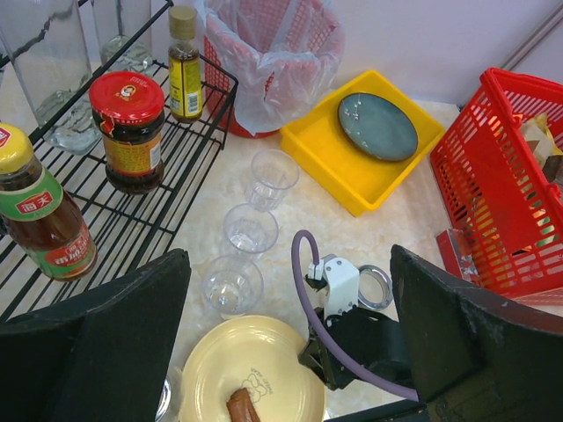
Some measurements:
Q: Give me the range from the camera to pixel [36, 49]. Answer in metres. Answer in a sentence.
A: The depth of pixel [36, 49] is 0.311 metres.
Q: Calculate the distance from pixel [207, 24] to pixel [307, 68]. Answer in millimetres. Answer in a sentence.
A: Going straight from pixel [207, 24] to pixel [307, 68] covers 161 millimetres.
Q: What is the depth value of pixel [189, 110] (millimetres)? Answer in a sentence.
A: In this image, the depth of pixel [189, 110] is roughly 476 millimetres.
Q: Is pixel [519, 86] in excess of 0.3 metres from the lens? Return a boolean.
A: true
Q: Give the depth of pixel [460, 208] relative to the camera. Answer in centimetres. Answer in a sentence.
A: In this image, the depth of pixel [460, 208] is roughly 73.4 centimetres.
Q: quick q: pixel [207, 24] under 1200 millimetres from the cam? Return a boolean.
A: true
